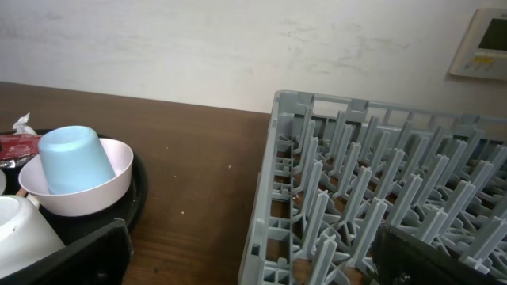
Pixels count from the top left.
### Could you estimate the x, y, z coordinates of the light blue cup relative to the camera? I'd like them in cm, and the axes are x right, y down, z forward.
(-19.5, 2.6, 28.5)

